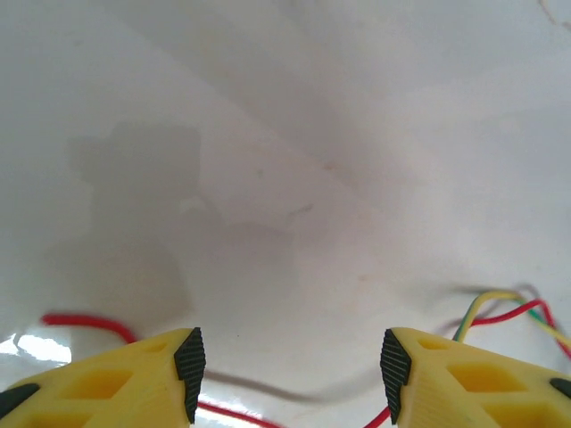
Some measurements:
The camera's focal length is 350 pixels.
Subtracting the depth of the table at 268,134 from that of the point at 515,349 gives 5.8 cm.
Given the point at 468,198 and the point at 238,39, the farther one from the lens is the point at 468,198.
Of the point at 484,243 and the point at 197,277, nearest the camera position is the point at 197,277.
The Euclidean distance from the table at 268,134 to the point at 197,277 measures 4.8 cm.
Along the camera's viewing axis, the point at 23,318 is 8.8 cm out.
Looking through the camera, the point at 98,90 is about 8.7 cm away.
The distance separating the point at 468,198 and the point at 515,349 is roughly 8.2 cm.
